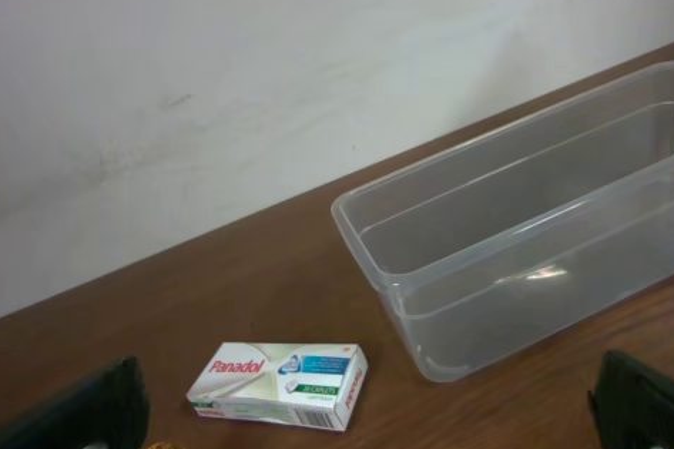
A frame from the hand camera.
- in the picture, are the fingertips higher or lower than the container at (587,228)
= lower
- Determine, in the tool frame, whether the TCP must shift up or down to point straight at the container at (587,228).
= down
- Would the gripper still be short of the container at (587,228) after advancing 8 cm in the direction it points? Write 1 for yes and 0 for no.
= 1
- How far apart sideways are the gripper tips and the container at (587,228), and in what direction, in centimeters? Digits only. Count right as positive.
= 12.5
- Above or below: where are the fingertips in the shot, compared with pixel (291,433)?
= above
